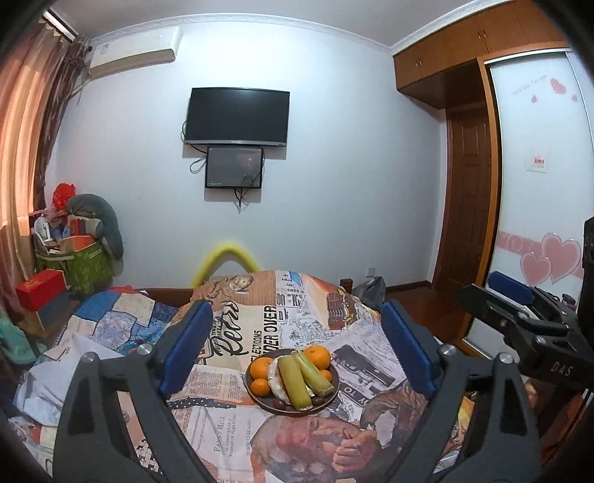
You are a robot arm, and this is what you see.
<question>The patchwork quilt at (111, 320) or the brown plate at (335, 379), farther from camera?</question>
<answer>the patchwork quilt</answer>
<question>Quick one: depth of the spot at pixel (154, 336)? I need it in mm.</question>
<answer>747mm</answer>
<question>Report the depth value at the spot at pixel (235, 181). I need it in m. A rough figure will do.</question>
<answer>1.47m</answer>
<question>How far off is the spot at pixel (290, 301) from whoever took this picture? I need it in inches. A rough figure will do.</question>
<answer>31in</answer>
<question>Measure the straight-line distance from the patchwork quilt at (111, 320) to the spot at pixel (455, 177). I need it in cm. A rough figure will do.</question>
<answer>286cm</answer>
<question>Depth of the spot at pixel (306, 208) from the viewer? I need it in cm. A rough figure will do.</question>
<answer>174cm</answer>
